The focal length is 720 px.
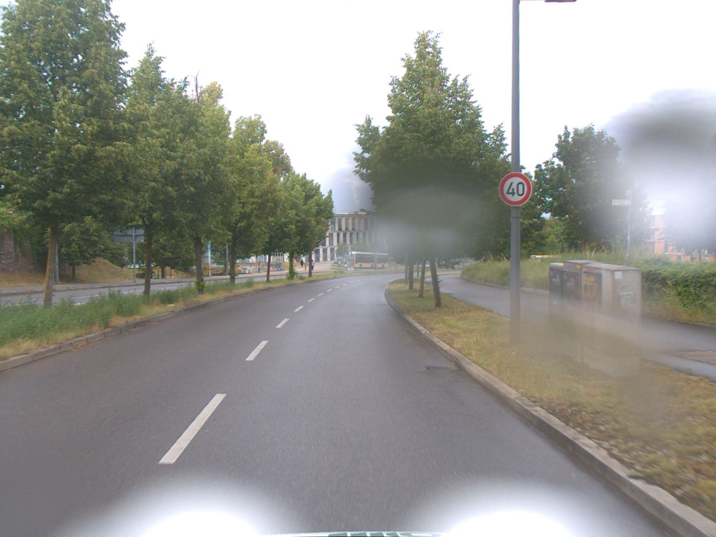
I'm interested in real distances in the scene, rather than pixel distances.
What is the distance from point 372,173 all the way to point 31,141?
1023cm

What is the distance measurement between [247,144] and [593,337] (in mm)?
23872

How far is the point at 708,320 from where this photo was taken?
16055mm

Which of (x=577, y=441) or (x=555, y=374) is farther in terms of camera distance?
(x=555, y=374)

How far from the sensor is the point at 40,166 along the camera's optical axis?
14310 millimetres

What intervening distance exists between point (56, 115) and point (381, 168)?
381 inches

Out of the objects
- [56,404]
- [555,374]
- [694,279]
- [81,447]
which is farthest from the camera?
[694,279]

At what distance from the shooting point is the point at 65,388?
887 cm

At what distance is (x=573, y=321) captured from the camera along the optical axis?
11034 millimetres

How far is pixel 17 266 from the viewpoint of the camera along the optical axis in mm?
43373

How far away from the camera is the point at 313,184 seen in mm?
58639

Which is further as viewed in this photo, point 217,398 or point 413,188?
point 413,188

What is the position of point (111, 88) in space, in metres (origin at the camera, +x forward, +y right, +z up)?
(14.51, -4.98, 3.47)

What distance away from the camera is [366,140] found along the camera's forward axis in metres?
23.2

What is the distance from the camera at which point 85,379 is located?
956cm

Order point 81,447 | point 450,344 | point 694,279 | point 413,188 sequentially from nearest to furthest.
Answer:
point 81,447
point 450,344
point 694,279
point 413,188

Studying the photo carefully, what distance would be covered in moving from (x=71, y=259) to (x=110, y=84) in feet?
111

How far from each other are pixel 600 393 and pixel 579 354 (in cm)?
271

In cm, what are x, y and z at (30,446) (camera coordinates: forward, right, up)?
(593, -270, -140)

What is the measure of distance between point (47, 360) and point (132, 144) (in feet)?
17.8

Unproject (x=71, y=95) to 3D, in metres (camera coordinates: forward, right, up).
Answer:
(13.75, -5.48, 3.16)

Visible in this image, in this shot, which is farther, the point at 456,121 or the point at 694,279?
the point at 456,121

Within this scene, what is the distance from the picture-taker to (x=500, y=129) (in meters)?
23.8
